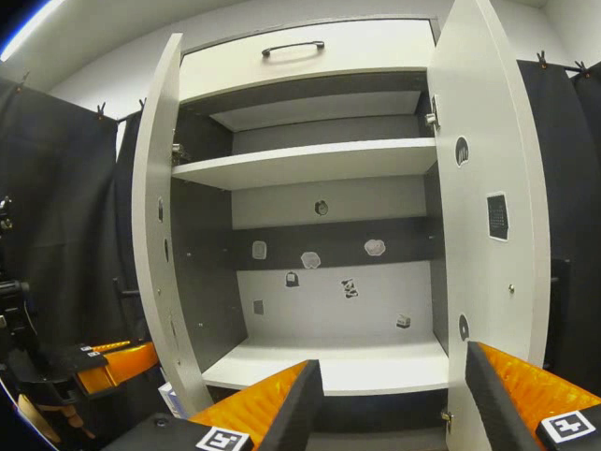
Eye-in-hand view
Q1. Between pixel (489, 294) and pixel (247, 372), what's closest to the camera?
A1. pixel (489, 294)

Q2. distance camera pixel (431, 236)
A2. about 21 in

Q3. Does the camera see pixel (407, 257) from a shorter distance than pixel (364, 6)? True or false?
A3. true

